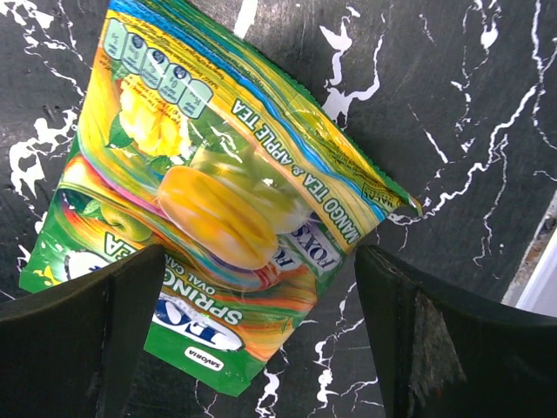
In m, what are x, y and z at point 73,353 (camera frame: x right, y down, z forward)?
(-0.048, 0.033, 0.079)

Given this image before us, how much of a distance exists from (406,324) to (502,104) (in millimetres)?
103

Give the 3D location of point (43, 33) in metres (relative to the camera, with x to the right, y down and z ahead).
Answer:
(-0.095, -0.072, 0.136)

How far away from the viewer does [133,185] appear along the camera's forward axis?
0.133 m

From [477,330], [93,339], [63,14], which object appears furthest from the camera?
[63,14]

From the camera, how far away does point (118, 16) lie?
0.363 feet

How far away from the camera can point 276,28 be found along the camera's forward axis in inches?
5.16

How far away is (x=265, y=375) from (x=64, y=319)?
0.531ft

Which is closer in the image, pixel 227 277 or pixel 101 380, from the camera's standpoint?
pixel 101 380

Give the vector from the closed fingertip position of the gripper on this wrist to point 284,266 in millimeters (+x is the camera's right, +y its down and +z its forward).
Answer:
(10, 6, -9)

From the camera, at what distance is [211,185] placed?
0.125 metres

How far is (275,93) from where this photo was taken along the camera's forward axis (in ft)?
0.401

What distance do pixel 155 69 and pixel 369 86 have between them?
82mm

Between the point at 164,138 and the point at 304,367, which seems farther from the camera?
the point at 304,367

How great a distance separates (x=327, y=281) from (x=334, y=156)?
0.055 metres

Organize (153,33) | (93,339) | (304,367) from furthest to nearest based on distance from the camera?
(304,367), (153,33), (93,339)

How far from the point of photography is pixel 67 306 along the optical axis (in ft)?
0.257

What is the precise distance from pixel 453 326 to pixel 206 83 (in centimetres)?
10.0

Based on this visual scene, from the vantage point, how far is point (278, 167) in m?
0.121

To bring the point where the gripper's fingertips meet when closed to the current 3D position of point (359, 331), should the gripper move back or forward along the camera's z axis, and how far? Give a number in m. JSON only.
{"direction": "forward", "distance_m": 0.044}

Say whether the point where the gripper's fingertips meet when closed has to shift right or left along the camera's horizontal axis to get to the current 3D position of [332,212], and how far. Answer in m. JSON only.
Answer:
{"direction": "right", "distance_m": 0.028}

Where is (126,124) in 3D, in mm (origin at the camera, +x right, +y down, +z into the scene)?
(-55, -32, 124)

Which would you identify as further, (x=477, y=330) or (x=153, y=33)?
(x=153, y=33)

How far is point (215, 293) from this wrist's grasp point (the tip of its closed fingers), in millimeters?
30

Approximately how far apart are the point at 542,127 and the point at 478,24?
0.052 meters

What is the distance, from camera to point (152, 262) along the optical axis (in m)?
0.133

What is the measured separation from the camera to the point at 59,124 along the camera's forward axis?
0.151 meters
